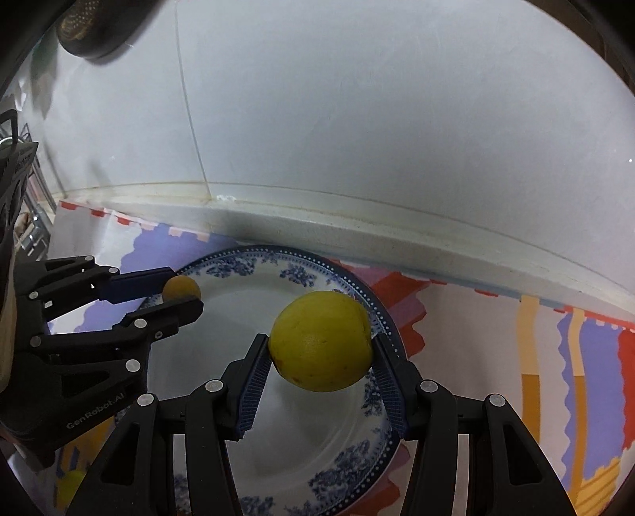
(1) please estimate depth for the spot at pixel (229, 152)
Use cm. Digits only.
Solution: 17.3
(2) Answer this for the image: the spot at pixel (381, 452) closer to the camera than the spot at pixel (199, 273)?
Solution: yes
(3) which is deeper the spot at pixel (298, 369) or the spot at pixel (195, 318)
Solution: spot at pixel (195, 318)
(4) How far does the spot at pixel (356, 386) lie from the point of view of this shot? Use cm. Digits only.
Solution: 14.0
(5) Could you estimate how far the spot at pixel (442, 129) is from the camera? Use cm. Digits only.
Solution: 11.9
